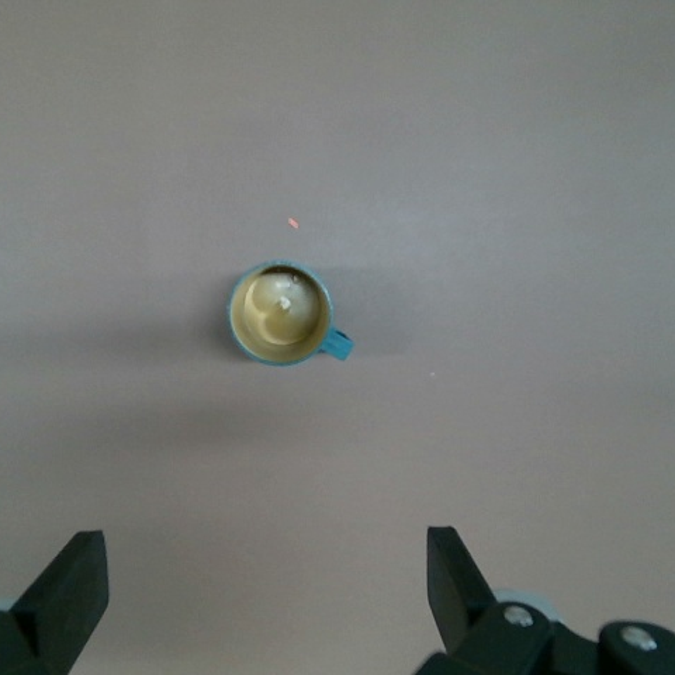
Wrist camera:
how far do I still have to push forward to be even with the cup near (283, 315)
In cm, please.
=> ~36.0 centimetres
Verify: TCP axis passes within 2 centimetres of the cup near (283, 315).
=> No
